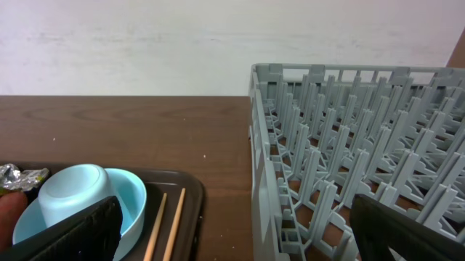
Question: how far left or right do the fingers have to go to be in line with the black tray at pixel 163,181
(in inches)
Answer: left 3.8

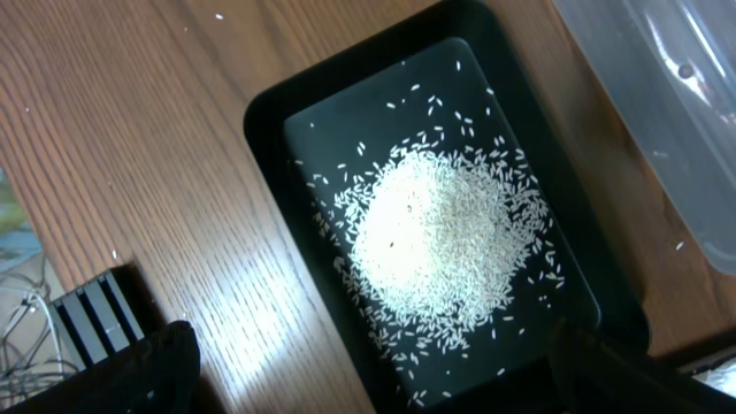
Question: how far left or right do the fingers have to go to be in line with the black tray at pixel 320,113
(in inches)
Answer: left 1.5

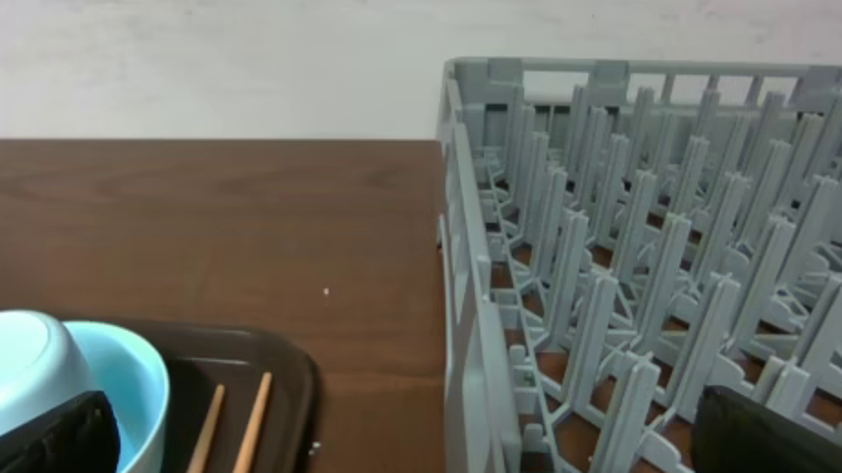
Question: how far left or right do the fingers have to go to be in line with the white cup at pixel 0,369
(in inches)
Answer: left 5.5

